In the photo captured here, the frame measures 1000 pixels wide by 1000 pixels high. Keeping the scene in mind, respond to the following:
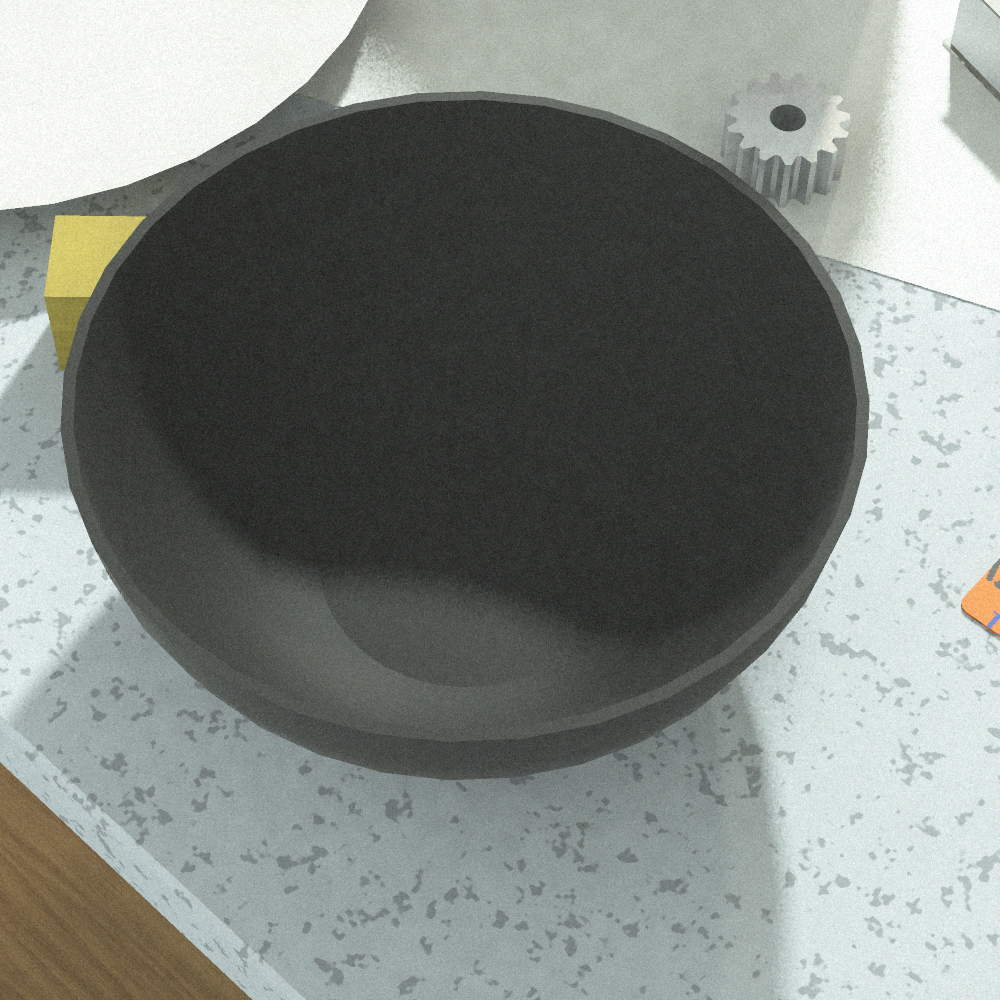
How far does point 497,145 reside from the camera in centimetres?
66.1

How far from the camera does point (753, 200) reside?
24.87 inches

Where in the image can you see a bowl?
(465, 430)

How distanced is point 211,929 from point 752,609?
5.97 inches

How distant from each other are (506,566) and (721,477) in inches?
2.37

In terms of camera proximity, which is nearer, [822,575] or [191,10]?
[822,575]

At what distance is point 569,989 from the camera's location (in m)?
0.597

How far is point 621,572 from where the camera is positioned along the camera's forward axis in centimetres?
65.7

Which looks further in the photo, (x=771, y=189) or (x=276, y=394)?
(x=771, y=189)

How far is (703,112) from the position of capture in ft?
2.473

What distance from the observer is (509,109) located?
25.65 inches

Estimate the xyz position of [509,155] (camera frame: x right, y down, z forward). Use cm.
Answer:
(0.2, -9.0, 66.2)

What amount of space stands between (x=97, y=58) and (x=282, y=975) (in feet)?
0.986

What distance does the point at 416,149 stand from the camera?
661mm

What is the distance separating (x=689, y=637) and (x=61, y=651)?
16.0 cm

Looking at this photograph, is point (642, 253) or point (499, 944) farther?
point (642, 253)

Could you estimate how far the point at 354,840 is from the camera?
0.618 metres

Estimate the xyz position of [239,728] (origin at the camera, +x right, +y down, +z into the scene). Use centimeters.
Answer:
(-6.5, 5.7, 63.6)
